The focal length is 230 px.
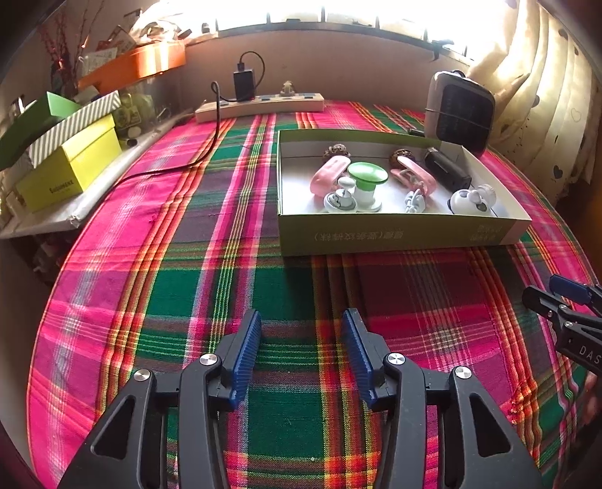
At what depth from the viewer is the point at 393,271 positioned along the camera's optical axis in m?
0.148

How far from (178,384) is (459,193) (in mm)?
256

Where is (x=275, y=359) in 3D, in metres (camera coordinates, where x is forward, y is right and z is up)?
(0.113, -0.013, -0.055)

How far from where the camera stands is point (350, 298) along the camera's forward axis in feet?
0.447

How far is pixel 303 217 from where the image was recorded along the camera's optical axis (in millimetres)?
129

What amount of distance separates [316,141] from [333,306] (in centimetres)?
18.1

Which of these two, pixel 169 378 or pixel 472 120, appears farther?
pixel 472 120

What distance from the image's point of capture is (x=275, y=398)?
0.327 ft

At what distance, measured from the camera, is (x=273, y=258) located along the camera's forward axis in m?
0.156

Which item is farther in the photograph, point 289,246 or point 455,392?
point 289,246

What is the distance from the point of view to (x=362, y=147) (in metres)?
0.235

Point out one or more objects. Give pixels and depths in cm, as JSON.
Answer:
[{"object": "shallow green box", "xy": [395, 234], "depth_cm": 14.2}, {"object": "small grey fan heater", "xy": [461, 109], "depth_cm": 22.9}, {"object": "power strip", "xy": [260, 105], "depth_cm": 36.5}, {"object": "green-topped knob", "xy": [367, 176], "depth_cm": 16.3}]

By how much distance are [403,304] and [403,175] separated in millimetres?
138

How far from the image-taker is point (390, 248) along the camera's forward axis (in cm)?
15.2

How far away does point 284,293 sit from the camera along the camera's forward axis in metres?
0.139

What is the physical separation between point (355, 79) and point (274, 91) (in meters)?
0.215

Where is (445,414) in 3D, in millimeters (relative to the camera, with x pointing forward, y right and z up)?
(56, 51, -56)

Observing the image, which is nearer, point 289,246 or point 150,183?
point 289,246
